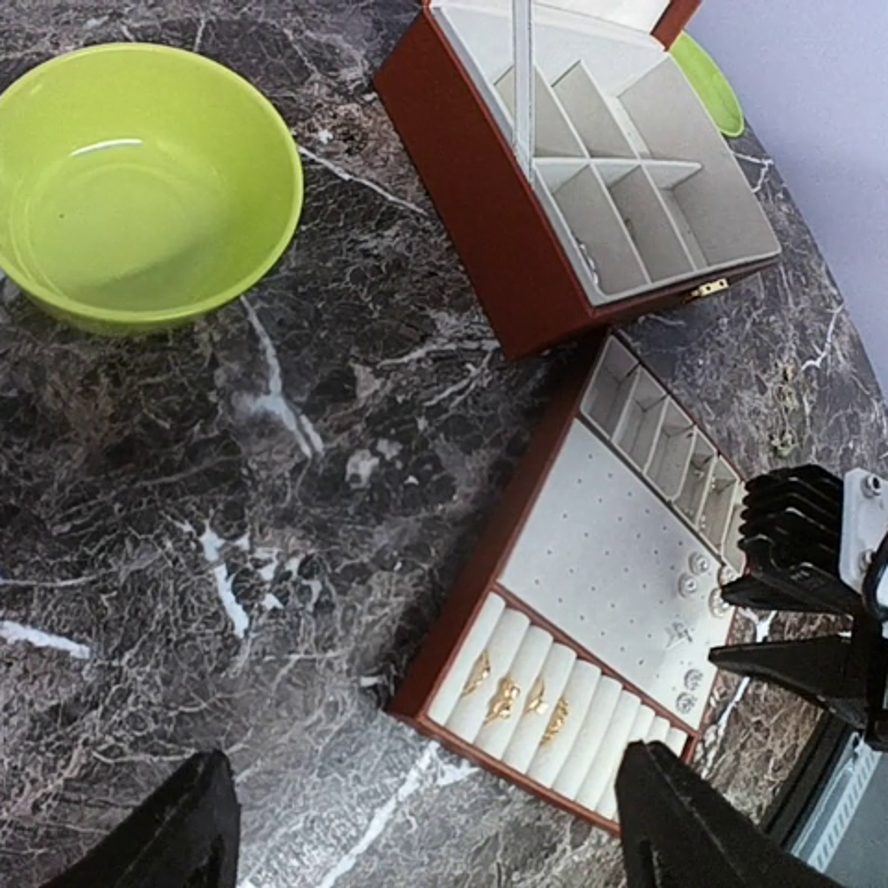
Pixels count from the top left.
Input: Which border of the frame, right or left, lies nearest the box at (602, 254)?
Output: Right.
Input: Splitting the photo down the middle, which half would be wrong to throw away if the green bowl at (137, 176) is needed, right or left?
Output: Left.
